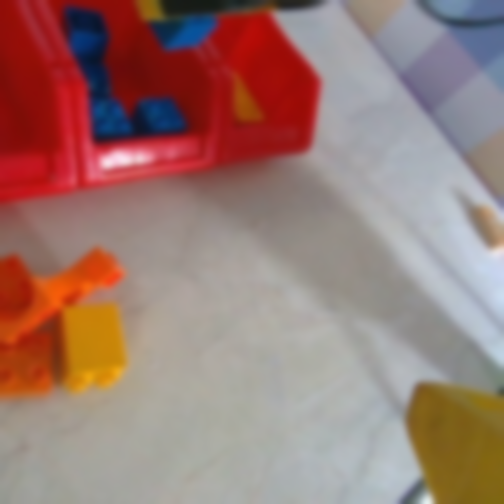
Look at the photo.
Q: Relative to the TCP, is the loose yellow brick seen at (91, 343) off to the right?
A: Nope
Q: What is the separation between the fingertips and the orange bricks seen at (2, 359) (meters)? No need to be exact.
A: Right now, the orange bricks seen at (2, 359) are 0.16 metres from the gripper tips.
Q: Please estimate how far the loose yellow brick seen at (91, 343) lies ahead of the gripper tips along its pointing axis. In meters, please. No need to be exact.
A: Ignoring sideways offset, the loose yellow brick seen at (91, 343) is ahead of the fingertips along the approach axis by 0.12 metres.
